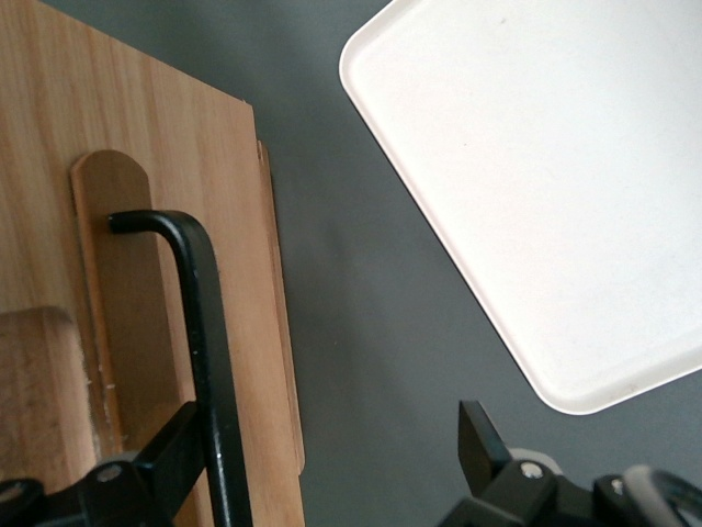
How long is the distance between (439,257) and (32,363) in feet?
1.011

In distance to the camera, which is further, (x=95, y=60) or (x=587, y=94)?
(x=587, y=94)

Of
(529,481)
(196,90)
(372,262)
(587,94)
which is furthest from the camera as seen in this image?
(372,262)

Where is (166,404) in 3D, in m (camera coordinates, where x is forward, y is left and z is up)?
(0.156, 0.071, -0.052)

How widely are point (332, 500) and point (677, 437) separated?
1.060 ft

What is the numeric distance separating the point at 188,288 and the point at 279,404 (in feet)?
0.440

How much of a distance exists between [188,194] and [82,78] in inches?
2.39

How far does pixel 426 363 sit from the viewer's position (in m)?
0.396

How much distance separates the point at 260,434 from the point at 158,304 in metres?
0.094

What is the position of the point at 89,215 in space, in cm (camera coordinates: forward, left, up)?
(13.7, 8.7, 1.6)

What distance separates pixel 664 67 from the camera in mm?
311

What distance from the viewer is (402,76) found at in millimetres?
369

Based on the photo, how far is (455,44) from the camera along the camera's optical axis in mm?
353

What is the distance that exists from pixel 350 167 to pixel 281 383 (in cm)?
22.1

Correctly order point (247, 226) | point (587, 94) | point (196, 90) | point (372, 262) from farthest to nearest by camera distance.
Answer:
point (372, 262) → point (587, 94) → point (247, 226) → point (196, 90)

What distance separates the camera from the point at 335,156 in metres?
0.399

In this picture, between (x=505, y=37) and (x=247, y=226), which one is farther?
(x=505, y=37)

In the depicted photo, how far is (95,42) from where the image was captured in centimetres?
15.6

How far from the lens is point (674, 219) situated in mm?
320

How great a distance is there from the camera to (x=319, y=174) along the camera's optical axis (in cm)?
40.6

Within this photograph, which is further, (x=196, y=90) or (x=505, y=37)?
(x=505, y=37)

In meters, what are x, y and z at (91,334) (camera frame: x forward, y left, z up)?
(0.134, 0.085, -0.023)

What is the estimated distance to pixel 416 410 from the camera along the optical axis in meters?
0.405
